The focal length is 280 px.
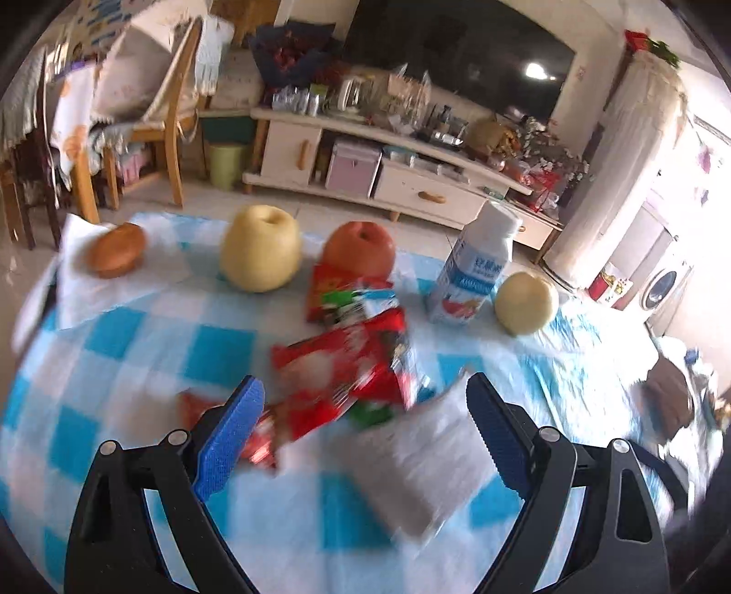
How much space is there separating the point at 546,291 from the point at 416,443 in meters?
0.226

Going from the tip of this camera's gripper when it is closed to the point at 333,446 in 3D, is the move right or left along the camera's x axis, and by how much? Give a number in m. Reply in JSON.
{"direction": "left", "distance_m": 0.023}

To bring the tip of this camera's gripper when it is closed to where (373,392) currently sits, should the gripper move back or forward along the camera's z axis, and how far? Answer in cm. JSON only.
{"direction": "forward", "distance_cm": 5.7}

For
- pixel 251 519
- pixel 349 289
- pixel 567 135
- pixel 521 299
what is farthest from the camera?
pixel 567 135

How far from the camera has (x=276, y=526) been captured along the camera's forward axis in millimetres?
125

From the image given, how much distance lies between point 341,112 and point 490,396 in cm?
129.3

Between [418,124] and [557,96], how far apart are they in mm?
965

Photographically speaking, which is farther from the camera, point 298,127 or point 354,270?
point 298,127

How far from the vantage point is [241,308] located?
238 millimetres

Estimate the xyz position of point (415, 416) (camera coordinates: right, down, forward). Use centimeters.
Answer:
(3.4, 8.1, 18.5)

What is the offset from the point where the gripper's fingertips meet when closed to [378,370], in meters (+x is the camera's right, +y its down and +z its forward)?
(0.008, 0.011, 0.057)

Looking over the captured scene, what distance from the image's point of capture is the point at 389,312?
0.725 feet

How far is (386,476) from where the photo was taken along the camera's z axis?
0.156 metres

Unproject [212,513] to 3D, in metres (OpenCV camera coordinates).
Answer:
(-0.095, 0.131, 0.117)

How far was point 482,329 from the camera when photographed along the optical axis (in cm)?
30.8

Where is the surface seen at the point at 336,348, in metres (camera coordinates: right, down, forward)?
(-0.022, 0.032, 0.194)

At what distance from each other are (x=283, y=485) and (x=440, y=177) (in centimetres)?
134.4

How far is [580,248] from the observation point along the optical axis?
4.311 feet

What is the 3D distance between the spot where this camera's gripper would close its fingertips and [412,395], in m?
0.081

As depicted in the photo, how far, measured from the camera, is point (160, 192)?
1088 mm

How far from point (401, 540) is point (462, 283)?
0.224 metres

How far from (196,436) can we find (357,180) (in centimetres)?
125.8

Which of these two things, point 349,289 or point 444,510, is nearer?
point 444,510

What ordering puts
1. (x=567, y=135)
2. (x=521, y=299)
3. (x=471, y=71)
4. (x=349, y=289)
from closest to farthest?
(x=349, y=289), (x=521, y=299), (x=471, y=71), (x=567, y=135)

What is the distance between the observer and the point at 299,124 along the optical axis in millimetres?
1018

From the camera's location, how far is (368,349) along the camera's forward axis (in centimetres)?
19.3

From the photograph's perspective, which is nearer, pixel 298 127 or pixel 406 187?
pixel 298 127
